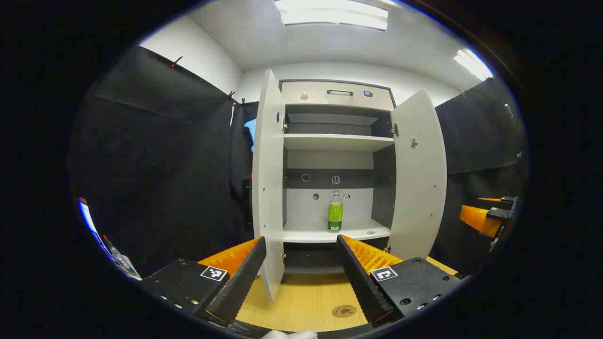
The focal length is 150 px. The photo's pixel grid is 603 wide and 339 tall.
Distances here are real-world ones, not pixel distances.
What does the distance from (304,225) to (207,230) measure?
25.63 inches

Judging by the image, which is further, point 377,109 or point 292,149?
point 292,149

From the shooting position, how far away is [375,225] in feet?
2.161

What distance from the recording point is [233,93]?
0.940 metres

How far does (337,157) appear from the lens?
0.797 metres

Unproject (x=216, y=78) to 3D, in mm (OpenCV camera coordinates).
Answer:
(-853, -1038, 1016)

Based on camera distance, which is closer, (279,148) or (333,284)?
(279,148)

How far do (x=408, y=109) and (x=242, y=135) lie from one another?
1.070 m

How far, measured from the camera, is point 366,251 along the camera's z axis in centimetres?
10.5

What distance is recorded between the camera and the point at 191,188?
2.290ft

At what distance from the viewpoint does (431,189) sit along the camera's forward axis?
12.67 inches

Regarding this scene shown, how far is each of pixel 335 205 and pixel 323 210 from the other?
0.222 metres

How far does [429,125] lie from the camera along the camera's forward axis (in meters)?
0.310

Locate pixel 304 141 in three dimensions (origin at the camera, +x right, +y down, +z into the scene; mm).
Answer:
(-2, -145, 620)

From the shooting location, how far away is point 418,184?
391 millimetres

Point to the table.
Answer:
(301, 301)

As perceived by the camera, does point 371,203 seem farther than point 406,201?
Yes

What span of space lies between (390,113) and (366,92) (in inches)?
5.61
